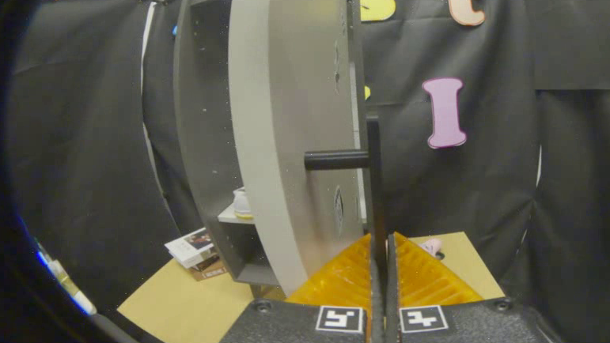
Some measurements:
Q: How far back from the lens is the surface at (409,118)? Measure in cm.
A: The camera is 33.4 cm from the surface at (409,118).
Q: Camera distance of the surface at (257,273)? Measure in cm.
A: Looks like 24.6 cm.
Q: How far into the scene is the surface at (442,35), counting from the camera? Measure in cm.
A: Around 28.6 cm.
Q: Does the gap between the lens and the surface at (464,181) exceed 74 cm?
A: No.
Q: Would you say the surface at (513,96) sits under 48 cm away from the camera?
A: Yes.
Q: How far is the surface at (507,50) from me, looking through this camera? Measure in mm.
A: It's about 260 mm away.
